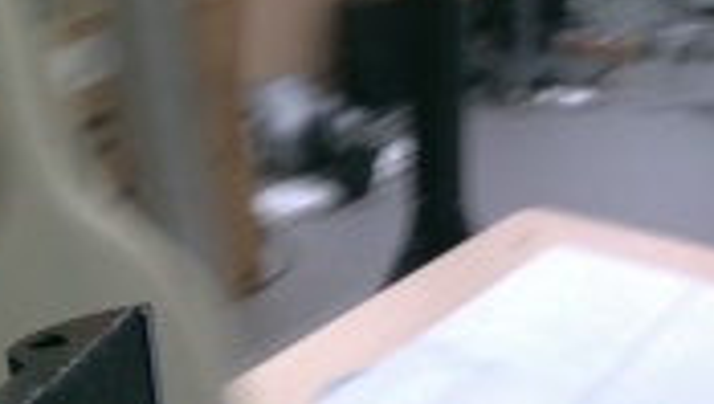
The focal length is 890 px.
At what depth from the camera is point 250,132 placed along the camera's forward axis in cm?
209.7

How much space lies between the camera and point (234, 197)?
6.883 feet

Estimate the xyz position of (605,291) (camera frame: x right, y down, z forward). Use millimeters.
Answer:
(193, 69, 665)

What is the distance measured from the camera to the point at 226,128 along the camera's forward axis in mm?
2037

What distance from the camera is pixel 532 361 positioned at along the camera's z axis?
22.65 inches

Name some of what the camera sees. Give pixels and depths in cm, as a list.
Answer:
- blurred spatula [51,222]: 22.2 cm

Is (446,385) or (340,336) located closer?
(446,385)

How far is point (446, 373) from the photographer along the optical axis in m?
0.568

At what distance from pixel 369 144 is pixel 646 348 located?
2.230 metres

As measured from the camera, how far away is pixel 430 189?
5.083 ft

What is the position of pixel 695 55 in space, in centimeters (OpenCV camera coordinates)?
(174.1, -75.5, 446.1)

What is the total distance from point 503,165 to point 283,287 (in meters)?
1.147

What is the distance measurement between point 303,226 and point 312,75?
1330mm

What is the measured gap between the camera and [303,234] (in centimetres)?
251.2

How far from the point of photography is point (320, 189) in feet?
9.303

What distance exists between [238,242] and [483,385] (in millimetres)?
1610

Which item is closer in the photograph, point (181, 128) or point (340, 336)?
point (181, 128)
